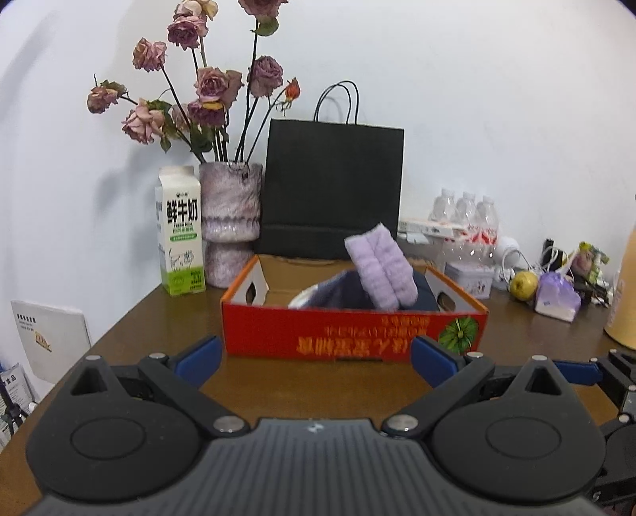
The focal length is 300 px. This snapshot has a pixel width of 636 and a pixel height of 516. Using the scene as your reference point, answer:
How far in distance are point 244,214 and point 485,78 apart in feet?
2.298

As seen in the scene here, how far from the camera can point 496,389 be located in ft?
0.262

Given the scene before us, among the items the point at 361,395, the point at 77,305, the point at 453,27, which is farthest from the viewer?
the point at 77,305

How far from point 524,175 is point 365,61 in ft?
1.712

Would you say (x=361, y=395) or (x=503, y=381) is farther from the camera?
(x=361, y=395)

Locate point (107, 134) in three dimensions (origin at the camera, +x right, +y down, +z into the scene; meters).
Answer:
(-0.528, -0.329, 0.555)

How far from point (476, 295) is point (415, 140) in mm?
377

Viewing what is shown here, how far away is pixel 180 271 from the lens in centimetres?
49.7

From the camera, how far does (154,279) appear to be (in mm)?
661

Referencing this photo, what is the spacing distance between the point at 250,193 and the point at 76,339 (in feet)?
2.428

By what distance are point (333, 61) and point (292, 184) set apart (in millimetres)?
329

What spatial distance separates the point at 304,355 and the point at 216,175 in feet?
1.143

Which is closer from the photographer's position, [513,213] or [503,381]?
[503,381]

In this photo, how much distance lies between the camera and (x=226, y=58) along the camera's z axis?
1.765 feet

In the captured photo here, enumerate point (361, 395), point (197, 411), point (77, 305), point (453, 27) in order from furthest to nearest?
point (77, 305) > point (453, 27) > point (361, 395) > point (197, 411)

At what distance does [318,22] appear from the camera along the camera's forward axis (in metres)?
0.525

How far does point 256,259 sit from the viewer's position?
0.514m

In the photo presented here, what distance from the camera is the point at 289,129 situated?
1.650ft

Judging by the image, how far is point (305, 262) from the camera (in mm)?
539

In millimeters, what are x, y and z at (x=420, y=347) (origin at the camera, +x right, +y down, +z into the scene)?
(47, 37, 125)

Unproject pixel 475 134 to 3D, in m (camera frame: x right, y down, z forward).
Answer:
(0.399, -0.328, 0.617)

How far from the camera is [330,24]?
52.8cm
